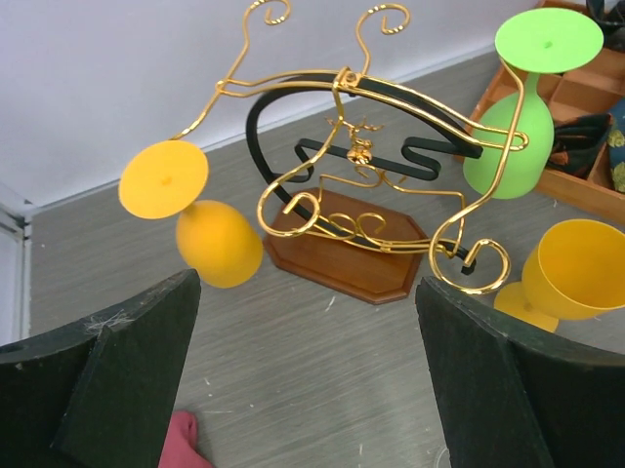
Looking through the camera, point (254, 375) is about 48 centimeters away.
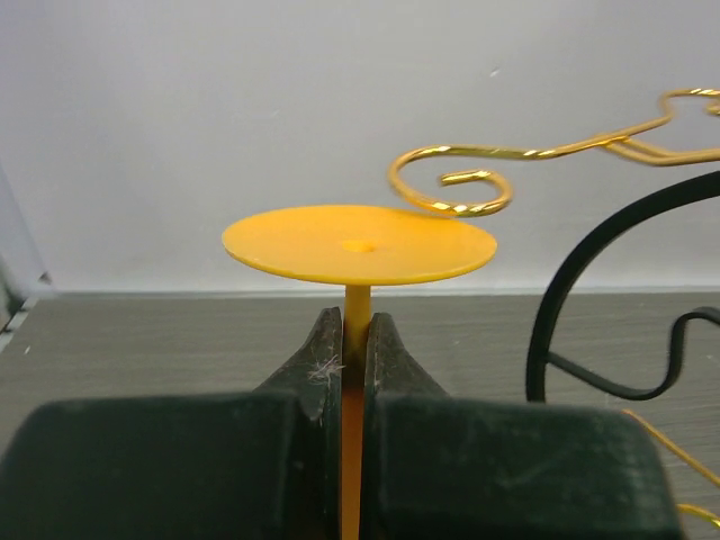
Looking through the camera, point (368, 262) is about 11 centimeters away.
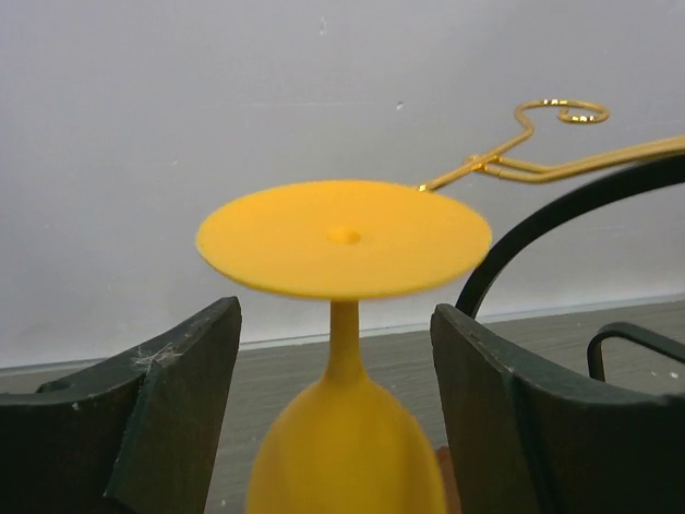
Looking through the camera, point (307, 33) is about 33 centimeters away.
